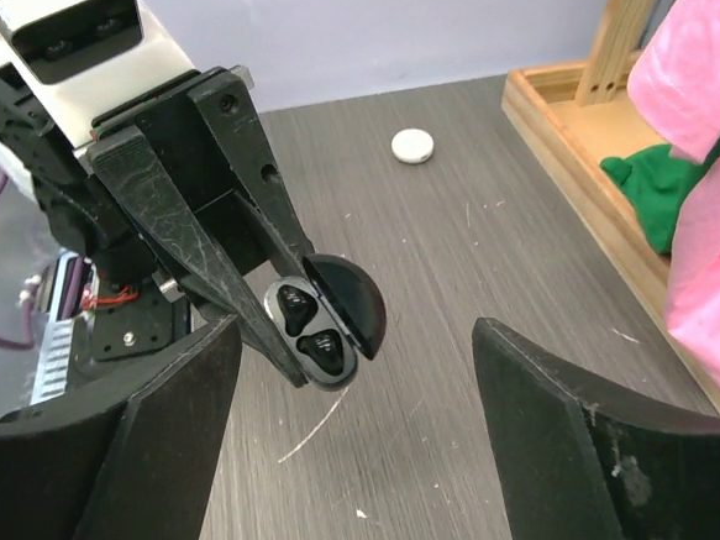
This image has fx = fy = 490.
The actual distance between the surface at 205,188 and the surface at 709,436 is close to 0.207 meters.
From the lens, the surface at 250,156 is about 0.201 meters away.
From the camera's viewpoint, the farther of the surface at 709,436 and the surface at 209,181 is the surface at 209,181.
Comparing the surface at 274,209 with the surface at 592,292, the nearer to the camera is the surface at 274,209.
